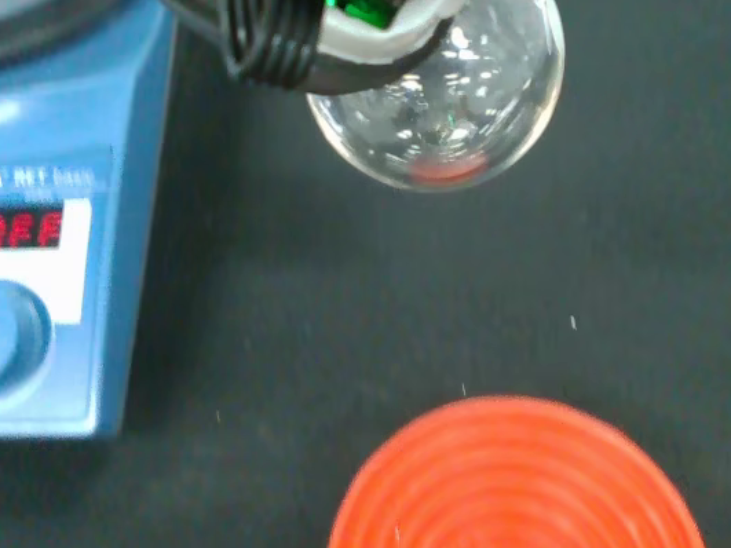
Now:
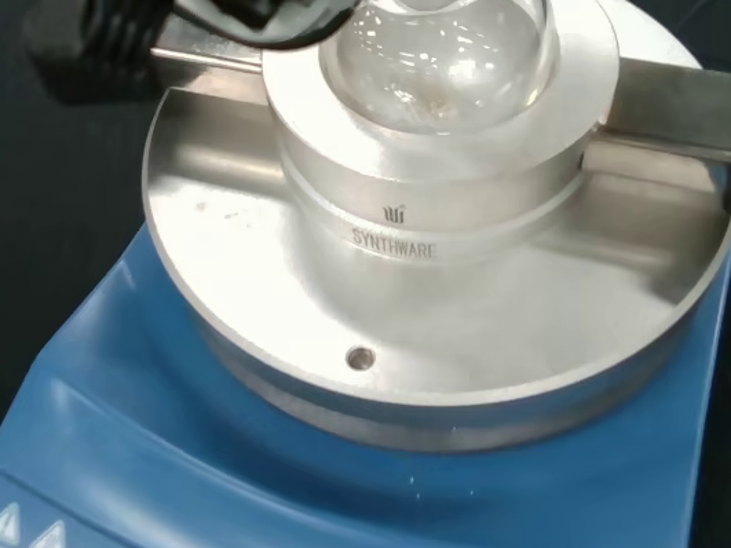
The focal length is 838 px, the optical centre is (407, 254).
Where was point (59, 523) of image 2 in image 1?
out of view
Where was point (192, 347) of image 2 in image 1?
out of view
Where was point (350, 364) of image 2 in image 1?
out of view
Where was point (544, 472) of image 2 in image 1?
[62, 59]
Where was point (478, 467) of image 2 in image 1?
[20, 67]
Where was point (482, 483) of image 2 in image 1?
[23, 73]
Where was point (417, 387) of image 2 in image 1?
out of view
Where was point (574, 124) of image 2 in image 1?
out of view
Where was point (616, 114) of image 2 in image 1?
out of view
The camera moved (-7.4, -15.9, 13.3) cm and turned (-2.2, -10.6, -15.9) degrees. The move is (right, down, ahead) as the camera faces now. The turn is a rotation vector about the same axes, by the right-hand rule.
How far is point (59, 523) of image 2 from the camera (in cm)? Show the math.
Same point in image 1: out of view, so can't triangulate
Estimated depth ≈ 19.0 cm
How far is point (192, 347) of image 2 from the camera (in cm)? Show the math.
Same point in image 1: out of view, so can't triangulate
Estimated depth ≈ 21.2 cm
